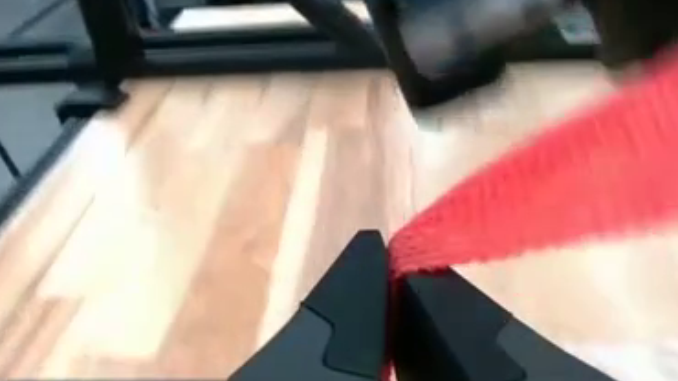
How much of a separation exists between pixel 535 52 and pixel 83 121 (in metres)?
0.376

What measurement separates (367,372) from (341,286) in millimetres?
23

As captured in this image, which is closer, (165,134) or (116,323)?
(116,323)

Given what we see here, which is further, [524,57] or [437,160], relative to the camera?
[524,57]

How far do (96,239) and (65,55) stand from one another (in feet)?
0.901

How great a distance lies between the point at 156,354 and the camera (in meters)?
0.283

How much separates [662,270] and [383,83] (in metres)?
0.257

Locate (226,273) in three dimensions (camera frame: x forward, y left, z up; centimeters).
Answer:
(32.2, 6.1, -4.4)

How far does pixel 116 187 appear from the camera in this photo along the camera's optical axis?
0.396m

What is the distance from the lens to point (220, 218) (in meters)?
0.360

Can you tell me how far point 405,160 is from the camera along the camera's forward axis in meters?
0.395

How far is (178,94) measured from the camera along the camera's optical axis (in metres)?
0.500

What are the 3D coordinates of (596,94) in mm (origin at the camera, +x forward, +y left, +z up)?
(445, -194, 73)

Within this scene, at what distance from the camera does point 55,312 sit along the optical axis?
30.9cm

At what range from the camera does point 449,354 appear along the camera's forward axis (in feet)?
0.230

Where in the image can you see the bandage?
(605, 173)

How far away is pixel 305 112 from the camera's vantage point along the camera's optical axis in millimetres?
456

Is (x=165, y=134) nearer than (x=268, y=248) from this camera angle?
No
